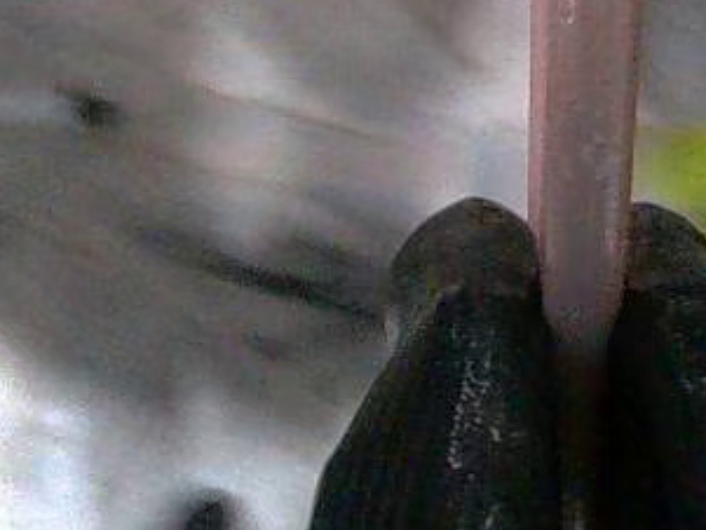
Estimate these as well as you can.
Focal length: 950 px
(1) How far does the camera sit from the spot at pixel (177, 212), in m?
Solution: about 0.842 m
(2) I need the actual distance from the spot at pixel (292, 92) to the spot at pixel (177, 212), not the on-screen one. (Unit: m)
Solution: about 0.142 m
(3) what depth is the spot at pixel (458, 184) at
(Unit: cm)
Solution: about 77.9 cm
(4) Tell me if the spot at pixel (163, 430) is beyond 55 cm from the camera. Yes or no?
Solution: yes
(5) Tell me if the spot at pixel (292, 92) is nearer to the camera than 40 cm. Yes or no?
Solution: no
